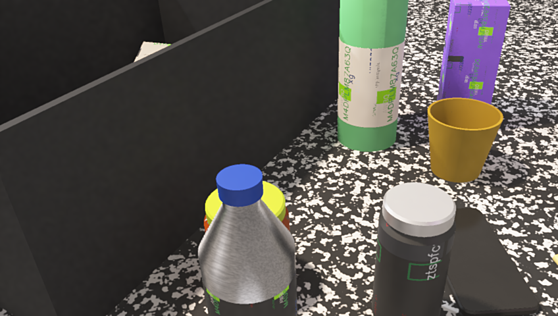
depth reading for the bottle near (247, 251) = 323 millimetres
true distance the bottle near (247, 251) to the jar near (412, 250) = 141 millimetres
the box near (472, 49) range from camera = 691 millimetres
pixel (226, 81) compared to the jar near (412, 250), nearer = the jar near (412, 250)
